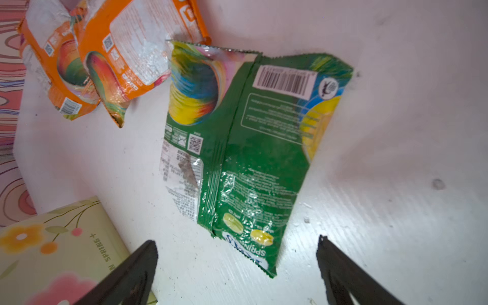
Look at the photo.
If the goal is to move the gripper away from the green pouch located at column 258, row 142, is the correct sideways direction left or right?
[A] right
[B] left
[B]
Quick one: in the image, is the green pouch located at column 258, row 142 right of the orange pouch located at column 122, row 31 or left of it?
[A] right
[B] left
[A]
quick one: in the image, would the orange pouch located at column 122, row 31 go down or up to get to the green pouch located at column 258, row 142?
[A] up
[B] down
[B]
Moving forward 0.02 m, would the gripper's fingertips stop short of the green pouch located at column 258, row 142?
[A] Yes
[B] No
[A]
